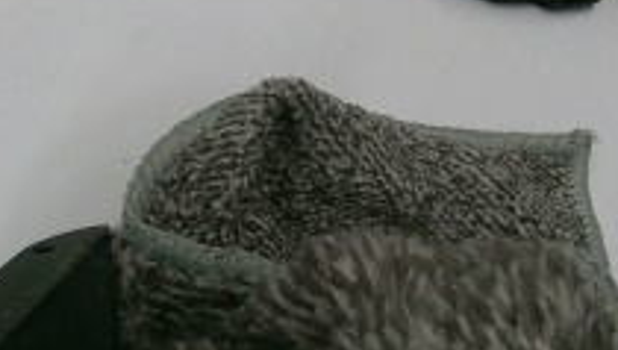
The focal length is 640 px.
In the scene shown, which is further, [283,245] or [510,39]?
[510,39]

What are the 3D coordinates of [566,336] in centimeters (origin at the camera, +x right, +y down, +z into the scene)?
(4.3, 2.7, 10.3)

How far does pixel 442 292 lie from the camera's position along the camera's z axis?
115mm

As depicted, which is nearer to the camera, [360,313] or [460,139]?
[360,313]

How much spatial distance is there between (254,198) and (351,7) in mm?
76

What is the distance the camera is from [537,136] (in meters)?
0.159

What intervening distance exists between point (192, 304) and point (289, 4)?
0.097 m

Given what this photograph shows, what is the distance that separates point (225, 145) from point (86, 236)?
0.035 meters

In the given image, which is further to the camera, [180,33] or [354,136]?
[180,33]

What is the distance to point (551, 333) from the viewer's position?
10.3 centimetres

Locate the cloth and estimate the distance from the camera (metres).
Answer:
[366, 201], 0.135 metres

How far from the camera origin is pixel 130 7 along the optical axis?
6.96 inches

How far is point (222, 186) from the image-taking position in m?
0.123

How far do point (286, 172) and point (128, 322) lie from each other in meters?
0.046

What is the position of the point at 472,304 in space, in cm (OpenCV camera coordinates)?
(2.9, 2.3, 11.1)

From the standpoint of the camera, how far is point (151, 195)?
0.368 feet

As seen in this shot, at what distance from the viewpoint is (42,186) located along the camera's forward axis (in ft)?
0.492

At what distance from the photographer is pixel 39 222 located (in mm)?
146
